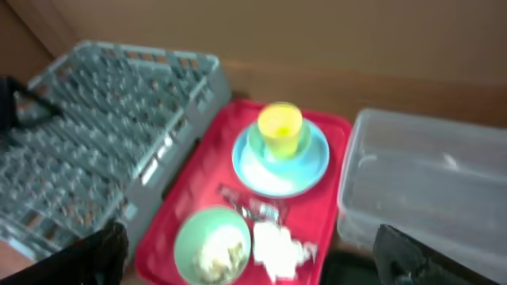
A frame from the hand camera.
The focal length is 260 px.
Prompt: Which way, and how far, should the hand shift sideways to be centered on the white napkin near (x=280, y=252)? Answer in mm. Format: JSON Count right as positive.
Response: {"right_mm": 42}

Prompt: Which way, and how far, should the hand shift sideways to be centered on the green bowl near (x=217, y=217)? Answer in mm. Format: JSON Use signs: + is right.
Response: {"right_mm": -58}

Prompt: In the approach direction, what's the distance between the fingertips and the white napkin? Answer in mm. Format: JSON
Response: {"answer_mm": 203}

